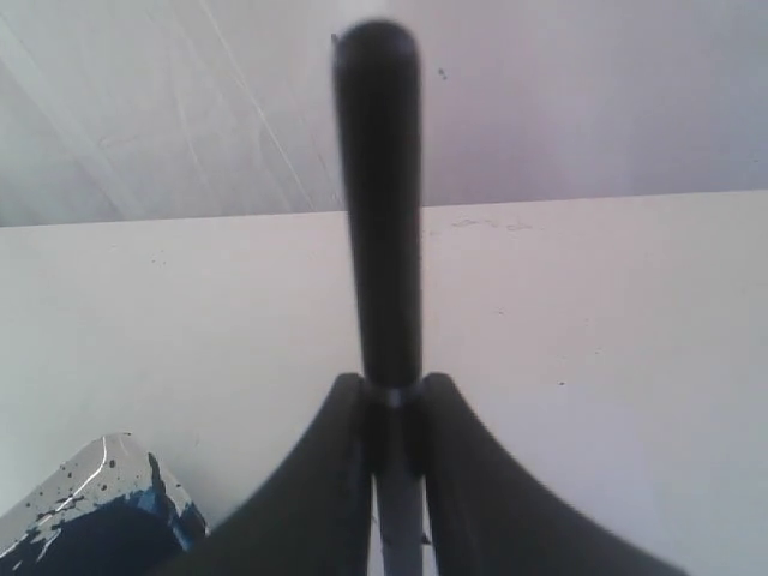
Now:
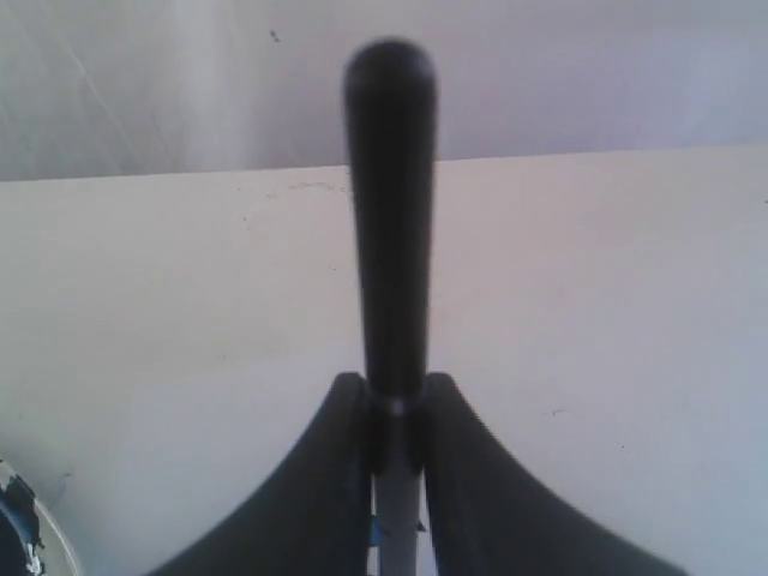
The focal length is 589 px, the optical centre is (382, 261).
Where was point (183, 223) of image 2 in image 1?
[347, 260]
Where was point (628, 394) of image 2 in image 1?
out of view
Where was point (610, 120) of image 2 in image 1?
out of view
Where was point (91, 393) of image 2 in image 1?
[260, 423]
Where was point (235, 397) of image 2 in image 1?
hidden
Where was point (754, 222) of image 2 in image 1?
out of view
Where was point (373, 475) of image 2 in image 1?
on the gripper
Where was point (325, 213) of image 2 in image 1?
[490, 251]
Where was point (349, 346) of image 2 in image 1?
[518, 398]
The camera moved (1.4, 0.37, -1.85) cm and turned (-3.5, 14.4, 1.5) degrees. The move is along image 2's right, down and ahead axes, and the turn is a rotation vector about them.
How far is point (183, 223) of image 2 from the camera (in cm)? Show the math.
In image 1: (347, 260)
Lens distortion: small
With the camera's turn undone = (347, 260) rotated by (3.5, -14.4, -1.5) degrees = (192, 226)
Parallax in x = 192 - 183 = 9 px, too small to triangulate
Depth: about 54.1 cm
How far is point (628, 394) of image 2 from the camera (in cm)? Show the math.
In image 1: out of view, so can't triangulate
Depth: about 34.3 cm
